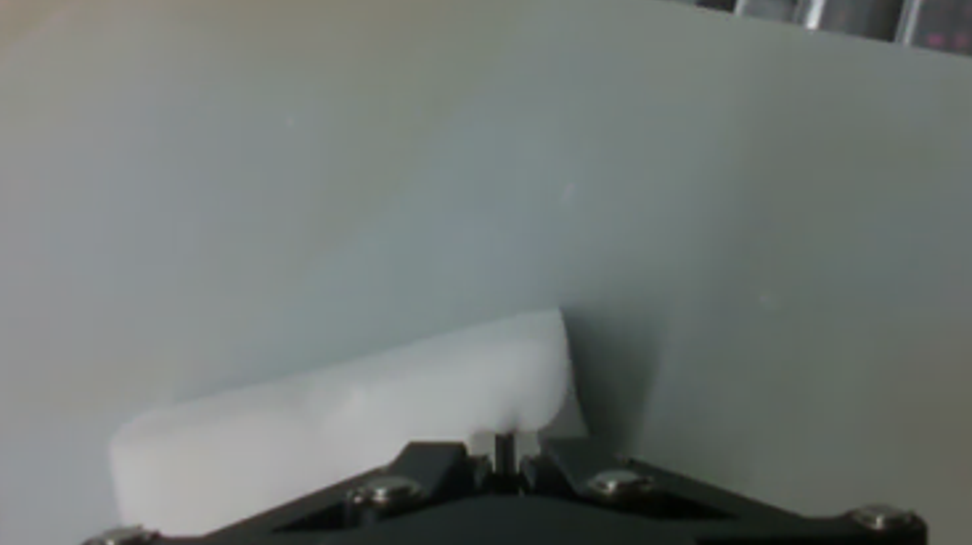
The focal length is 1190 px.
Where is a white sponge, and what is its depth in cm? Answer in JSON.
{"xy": [218, 456], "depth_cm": 28.0}
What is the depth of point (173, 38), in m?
0.28
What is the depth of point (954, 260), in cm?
28.0
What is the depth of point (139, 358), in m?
0.28
